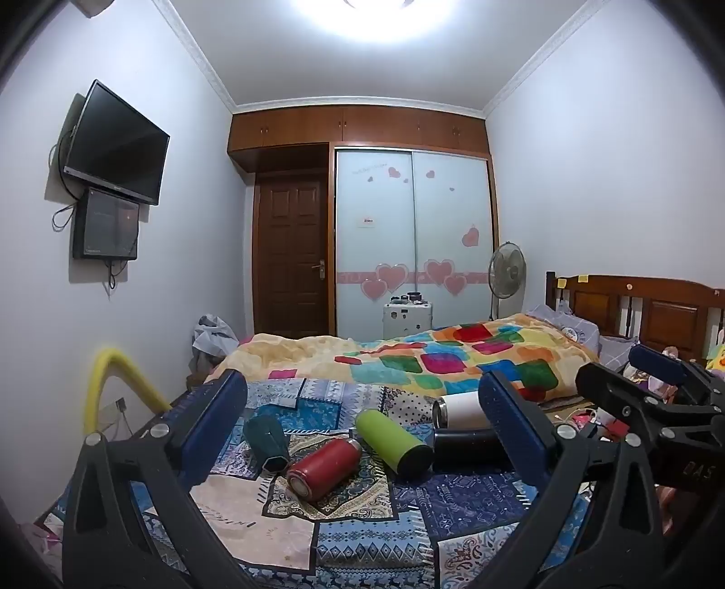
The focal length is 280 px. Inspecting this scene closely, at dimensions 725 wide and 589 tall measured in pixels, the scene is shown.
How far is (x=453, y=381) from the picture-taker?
33.06 inches

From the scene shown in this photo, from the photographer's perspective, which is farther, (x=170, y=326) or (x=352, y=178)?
(x=352, y=178)

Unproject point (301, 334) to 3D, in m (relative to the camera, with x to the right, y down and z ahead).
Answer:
(-0.670, 0.453, 2.926)

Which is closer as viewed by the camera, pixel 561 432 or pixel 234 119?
pixel 561 432

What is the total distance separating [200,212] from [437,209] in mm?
1975

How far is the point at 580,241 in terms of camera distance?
1.29 meters

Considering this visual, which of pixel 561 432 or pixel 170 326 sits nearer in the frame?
pixel 561 432

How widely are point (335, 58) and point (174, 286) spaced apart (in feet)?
6.58

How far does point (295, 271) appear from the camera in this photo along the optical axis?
2.90 meters

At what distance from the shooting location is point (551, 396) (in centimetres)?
78.0

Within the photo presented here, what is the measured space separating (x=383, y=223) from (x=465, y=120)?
1407 millimetres

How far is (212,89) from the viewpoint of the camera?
160.5cm

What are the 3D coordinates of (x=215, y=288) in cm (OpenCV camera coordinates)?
(-125.1, -2.6, 212.5)

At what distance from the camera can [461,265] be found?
2357mm

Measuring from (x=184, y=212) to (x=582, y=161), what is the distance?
8.471 feet

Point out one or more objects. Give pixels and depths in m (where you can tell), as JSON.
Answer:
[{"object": "colourful checked blanket", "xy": [453, 359], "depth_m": 1.004}, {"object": "patterned blue cloth", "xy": [363, 540]}, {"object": "yellow padded rail", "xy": [97, 385]}, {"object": "fan", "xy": [507, 272], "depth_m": 1.851}]

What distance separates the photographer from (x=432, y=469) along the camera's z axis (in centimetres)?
36.6

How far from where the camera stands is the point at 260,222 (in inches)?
112.19
